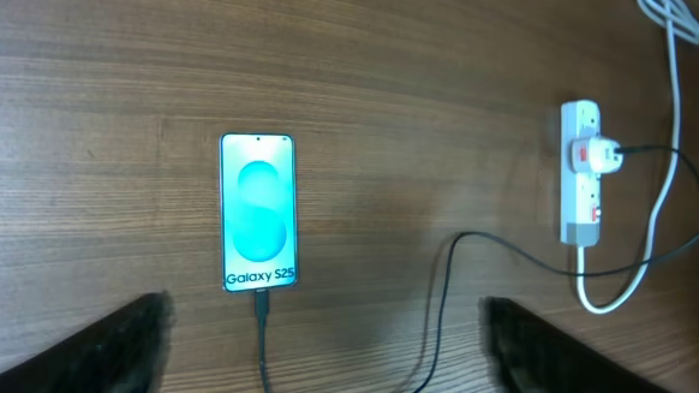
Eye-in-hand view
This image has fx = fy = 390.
jaw tip to the phone distance (centimetres) ... 28.3
